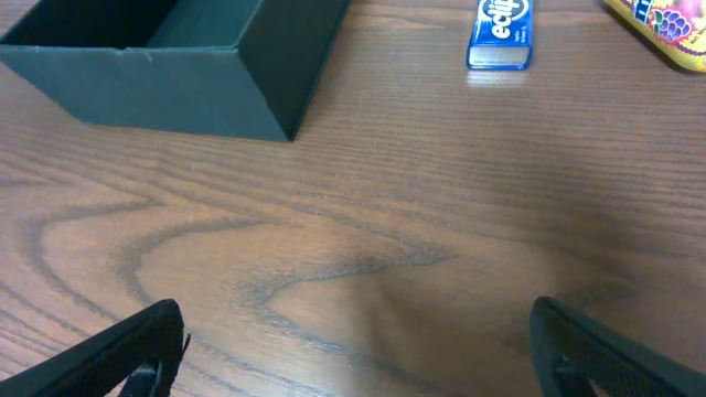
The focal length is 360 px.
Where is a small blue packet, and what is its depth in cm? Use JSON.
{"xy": [501, 39], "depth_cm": 22.3}
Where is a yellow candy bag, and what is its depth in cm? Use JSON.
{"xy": [667, 20], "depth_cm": 20.1}
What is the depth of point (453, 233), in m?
0.19
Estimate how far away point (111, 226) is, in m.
0.24
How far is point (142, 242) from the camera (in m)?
0.23
